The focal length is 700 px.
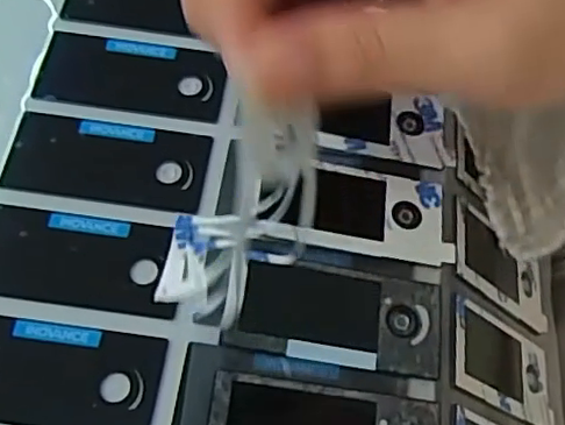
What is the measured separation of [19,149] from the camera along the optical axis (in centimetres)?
21.6

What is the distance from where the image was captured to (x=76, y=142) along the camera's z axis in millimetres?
219

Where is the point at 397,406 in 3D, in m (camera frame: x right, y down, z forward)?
(0.030, 0.050, 0.181)

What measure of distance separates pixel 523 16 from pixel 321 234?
0.257 ft

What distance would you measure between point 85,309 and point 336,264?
0.070 metres

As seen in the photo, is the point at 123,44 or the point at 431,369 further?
the point at 123,44

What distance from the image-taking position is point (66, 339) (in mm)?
191

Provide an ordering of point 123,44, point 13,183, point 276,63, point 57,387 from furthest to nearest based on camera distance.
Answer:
point 123,44 → point 13,183 → point 57,387 → point 276,63

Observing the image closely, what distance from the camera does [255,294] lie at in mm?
188

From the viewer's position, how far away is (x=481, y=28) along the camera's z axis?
15.9 centimetres

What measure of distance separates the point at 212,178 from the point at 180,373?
5.9 centimetres

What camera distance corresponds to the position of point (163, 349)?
19.0 centimetres

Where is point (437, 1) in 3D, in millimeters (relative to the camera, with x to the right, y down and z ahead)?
(36, -49, 163)

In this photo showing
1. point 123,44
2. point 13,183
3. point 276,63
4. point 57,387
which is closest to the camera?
point 276,63

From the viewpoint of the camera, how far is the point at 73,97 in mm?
226

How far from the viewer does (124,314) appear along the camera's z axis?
7.66 inches

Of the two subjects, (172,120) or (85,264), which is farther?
(172,120)

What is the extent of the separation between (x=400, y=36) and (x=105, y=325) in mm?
109

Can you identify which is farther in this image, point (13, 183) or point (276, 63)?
point (13, 183)

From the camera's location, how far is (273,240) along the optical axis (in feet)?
0.643

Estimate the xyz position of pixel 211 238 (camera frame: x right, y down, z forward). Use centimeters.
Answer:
(-2.0, 0.7, 19.4)

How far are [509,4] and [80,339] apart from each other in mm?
137

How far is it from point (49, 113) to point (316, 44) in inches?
4.07
